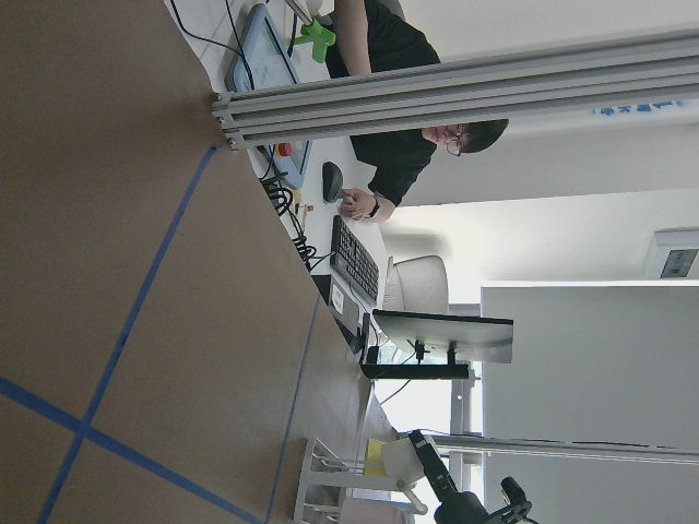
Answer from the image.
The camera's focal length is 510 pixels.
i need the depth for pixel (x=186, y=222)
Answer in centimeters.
55.6 cm
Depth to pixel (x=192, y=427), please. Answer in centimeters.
55.5 cm
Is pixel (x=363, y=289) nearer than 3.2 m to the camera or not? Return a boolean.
True
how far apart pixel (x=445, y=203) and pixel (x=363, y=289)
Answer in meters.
1.104 m
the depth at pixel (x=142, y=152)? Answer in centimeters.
49.2 cm
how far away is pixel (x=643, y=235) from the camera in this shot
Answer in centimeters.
247.1 cm
